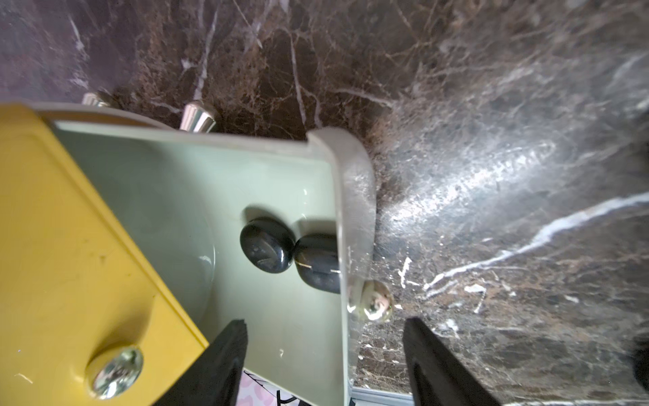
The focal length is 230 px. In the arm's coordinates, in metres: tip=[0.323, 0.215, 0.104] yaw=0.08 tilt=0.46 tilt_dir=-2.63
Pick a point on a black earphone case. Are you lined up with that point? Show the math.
Black earphone case: at (267, 246)
Going straight down, the gripper lands at: (377, 201)
Error right in the image ≈ -0.072 m
Error up in the image ≈ -0.033 m
Image right, in the arm's axes = (cos(yaw), sin(yaw)) = (cos(0.08), sin(0.08)) = (0.997, 0.080)
Image up, in the arm's axes = (-sin(yaw), cos(yaw)) = (-0.080, 0.997)
Move = error right * image right + error up * image up = -0.072 * (0.997, 0.080) + (-0.033) * (-0.080, 0.997) = (-0.069, -0.039) m
New position = tip + move = (0.323, 0.215) + (-0.069, -0.039) = (0.254, 0.176) m
Distance to move = sqrt((-0.069)^2 + (-0.039)^2) = 0.079 m
Lined up (within 0.02 m)? 0.079 >= 0.02, so no
